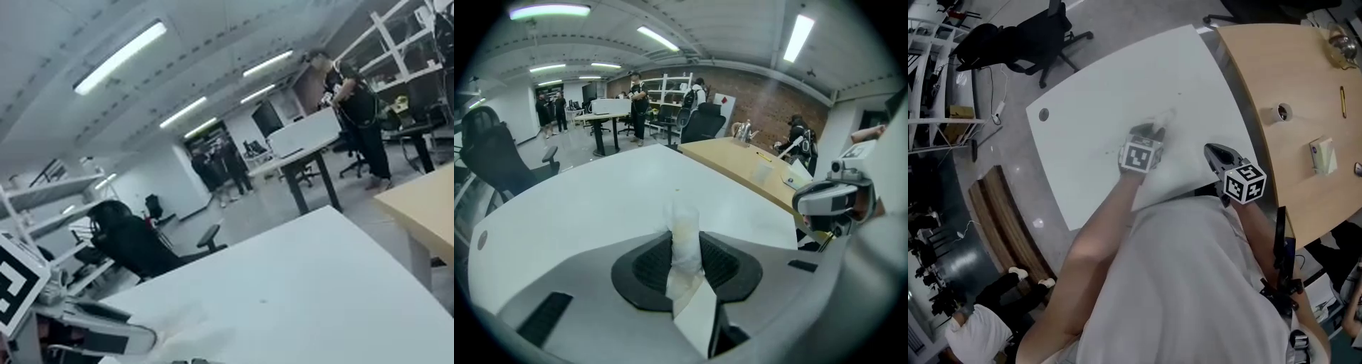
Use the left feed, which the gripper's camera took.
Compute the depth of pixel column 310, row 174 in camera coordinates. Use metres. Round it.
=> 4.11 m
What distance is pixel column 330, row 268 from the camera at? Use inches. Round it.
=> 12 in
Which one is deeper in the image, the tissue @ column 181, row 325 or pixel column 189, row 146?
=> pixel column 189, row 146
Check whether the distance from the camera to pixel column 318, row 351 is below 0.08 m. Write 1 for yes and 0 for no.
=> 0
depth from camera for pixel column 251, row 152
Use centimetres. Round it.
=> 600 cm
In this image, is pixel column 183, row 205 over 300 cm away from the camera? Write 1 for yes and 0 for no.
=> 1
